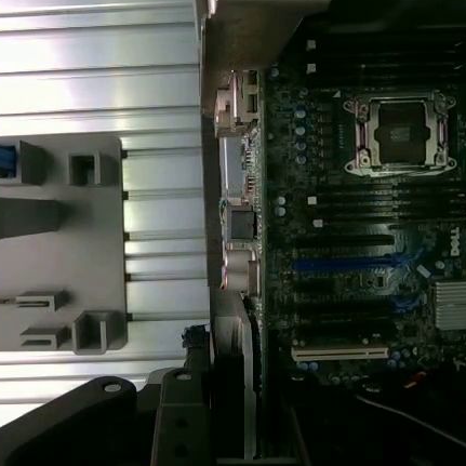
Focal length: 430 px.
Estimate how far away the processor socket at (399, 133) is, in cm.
38.8
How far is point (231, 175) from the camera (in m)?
0.241
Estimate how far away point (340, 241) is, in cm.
38.9
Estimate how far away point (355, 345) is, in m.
0.390
